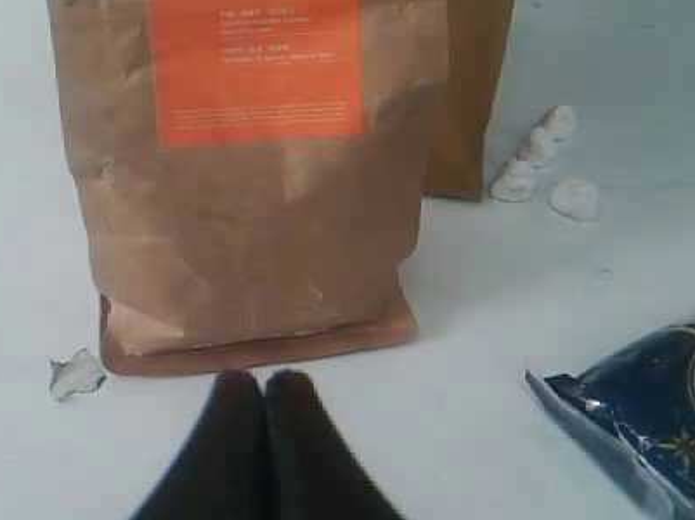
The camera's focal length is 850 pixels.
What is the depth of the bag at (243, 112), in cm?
27.7
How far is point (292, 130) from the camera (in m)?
0.277
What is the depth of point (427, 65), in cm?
27.8
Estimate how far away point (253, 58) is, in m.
0.269
